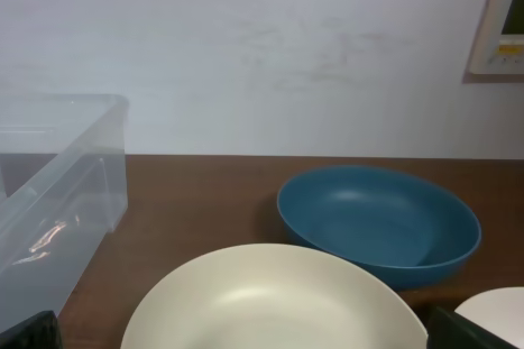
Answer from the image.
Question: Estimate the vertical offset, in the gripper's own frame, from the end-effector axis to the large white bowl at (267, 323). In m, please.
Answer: 0.150 metres down

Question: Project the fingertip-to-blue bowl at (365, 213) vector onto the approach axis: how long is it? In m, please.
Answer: 0.336 metres

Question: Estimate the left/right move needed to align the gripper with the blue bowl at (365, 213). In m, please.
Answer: 0.160 metres to the right

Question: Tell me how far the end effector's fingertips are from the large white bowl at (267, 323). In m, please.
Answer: 0.221 metres

